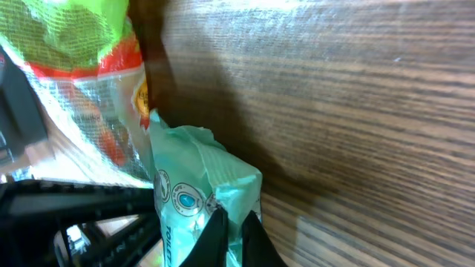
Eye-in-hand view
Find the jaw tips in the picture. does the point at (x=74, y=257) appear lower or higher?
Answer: lower
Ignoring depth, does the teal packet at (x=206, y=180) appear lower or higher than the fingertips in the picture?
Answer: higher
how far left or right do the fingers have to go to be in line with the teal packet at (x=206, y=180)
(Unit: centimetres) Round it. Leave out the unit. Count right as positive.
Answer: -1
